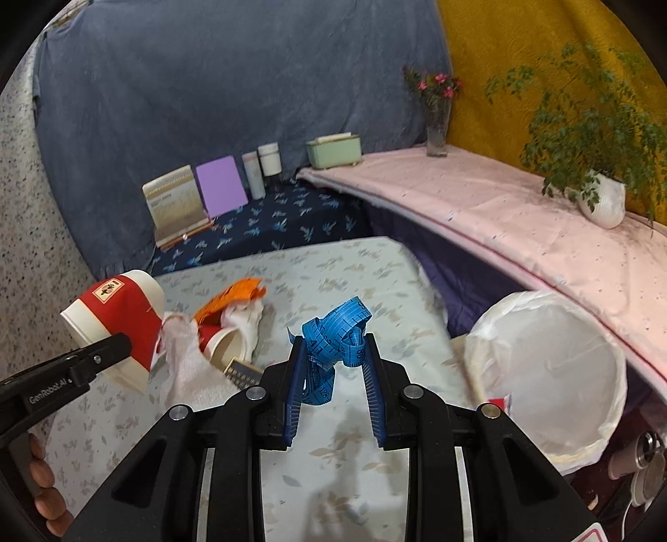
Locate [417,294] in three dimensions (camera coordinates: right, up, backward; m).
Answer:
(0.118, -0.021, -0.359)

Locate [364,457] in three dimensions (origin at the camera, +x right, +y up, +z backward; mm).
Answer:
(26, -160, -193)

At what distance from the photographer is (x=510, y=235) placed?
371 mm

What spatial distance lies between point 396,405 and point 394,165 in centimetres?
94.1

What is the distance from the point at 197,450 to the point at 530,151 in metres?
0.818

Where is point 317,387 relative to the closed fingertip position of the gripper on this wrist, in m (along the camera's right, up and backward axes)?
(-0.011, -0.021, 0.000)

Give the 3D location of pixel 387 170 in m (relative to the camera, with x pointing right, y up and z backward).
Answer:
(0.176, 0.374, -0.813)

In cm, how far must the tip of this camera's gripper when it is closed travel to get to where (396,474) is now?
15.0

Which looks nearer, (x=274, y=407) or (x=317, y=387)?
(x=274, y=407)

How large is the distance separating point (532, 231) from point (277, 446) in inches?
21.91

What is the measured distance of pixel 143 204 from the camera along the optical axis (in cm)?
74.5

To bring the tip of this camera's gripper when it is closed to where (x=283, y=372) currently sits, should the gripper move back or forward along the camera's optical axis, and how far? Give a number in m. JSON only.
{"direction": "back", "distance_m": 0.037}

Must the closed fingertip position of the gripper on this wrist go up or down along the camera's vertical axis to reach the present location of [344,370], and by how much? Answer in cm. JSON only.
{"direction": "down", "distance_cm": 6.4}

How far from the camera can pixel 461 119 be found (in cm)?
90.1

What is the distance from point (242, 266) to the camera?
49.7 centimetres

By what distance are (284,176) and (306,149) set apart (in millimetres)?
145

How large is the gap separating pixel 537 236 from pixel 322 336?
0.493 metres

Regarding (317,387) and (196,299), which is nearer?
(317,387)

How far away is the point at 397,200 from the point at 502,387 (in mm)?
458

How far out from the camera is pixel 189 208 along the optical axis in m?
0.854

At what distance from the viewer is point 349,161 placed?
0.906 meters

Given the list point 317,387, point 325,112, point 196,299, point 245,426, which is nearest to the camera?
point 245,426

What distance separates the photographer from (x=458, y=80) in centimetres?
75.1

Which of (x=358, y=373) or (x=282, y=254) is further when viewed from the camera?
(x=282, y=254)

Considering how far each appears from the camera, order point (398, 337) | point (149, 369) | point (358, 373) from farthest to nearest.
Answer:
point (398, 337) → point (358, 373) → point (149, 369)

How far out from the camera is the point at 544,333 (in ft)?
0.999

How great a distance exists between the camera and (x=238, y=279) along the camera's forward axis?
18.19 inches
